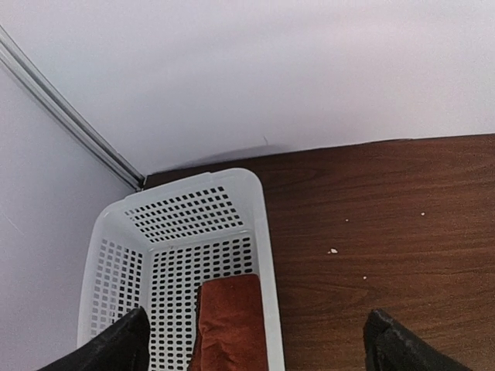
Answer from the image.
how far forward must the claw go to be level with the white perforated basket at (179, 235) 27.1 centimeters
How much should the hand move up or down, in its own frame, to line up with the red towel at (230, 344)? Down by 16.2 centimeters
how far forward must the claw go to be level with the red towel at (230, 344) 9.5 centimeters
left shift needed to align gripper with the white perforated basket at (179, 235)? Yes
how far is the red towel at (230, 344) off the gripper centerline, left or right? Left by 2.7 centimeters
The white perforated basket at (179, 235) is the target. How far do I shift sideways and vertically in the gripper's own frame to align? Left by 12.1 centimeters, then down by 13.7 centimeters
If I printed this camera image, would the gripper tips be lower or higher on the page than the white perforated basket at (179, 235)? Lower
